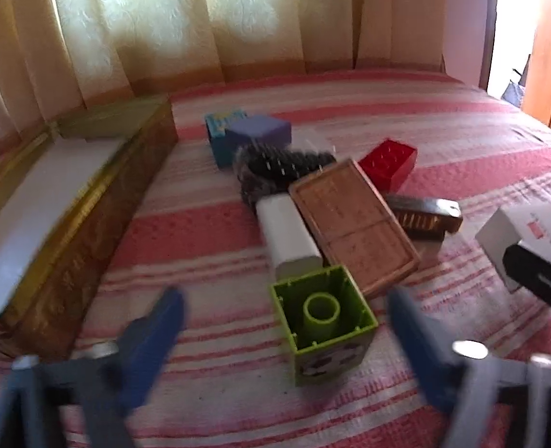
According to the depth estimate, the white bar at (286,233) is fourteen centimetres from the camera.
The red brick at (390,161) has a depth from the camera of twenty-two centimetres.
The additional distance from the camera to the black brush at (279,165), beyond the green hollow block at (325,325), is seven centimetres.
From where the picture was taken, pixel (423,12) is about forty-four centimetres away.
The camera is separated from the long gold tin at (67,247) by fourteen centimetres.
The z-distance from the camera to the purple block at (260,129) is twenty-one centimetres.
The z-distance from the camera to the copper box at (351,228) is fifteen centimetres.
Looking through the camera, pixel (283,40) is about forty-four centimetres away.
